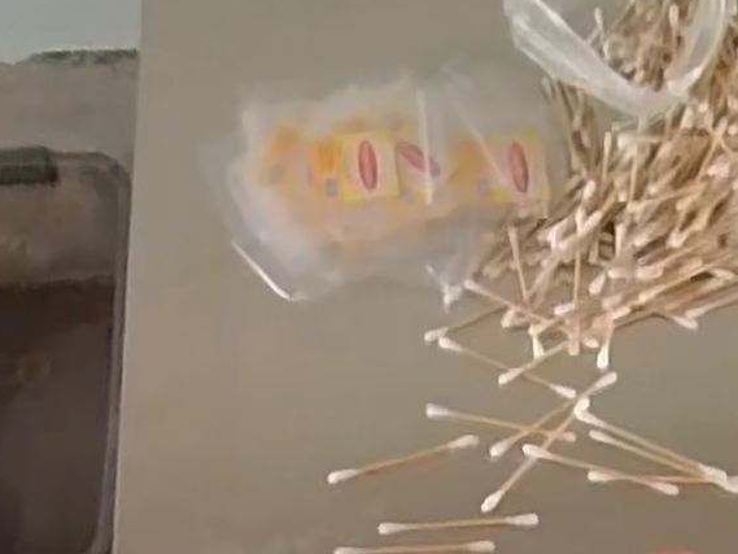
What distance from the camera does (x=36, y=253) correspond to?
103.7 cm

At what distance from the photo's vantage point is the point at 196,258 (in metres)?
0.512

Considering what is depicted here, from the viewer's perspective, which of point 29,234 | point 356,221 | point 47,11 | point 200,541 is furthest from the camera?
point 47,11

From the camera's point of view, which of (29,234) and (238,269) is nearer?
(238,269)

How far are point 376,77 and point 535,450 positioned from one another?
226 millimetres

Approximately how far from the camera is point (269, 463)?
1.553 ft

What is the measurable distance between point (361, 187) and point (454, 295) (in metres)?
0.072

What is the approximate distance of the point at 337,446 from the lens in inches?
18.85

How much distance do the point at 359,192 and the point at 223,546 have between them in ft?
0.601

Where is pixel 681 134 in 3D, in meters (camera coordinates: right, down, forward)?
(0.154, -0.071, 0.495)

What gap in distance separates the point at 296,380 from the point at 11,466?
2.151 feet

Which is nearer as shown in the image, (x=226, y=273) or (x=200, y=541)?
(x=200, y=541)

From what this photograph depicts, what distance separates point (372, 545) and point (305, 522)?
1.30 inches

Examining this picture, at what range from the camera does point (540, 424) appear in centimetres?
47.1

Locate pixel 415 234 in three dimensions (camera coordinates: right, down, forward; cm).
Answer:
(2.3, -2.1, 50.4)

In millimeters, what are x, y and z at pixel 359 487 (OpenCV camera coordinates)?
(-4, 98, 470)

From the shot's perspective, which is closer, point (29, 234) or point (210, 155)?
point (210, 155)

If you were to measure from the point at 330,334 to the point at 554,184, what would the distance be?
13.7cm

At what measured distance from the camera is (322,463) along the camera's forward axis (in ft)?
1.557

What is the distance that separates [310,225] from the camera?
507mm

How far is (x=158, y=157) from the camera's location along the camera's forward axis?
545 millimetres

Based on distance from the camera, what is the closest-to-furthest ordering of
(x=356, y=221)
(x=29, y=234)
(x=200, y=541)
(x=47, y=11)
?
(x=200, y=541) → (x=356, y=221) → (x=29, y=234) → (x=47, y=11)

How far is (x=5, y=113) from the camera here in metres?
1.120
